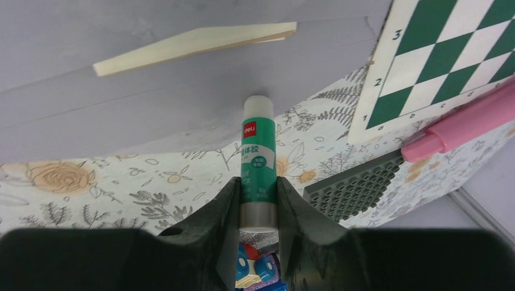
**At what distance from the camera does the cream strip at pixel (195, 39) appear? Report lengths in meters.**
The camera is 0.121 m from the cream strip at pixel (195, 39).

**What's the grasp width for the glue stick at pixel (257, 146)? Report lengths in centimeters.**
Something like 1.8 cm.

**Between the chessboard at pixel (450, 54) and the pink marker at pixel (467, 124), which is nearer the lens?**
Pretty sure it's the chessboard.

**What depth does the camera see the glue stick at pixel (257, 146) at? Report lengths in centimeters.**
That's 14.0 cm.

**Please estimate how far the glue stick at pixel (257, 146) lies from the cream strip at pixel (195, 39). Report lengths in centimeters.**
It's about 6.0 cm.

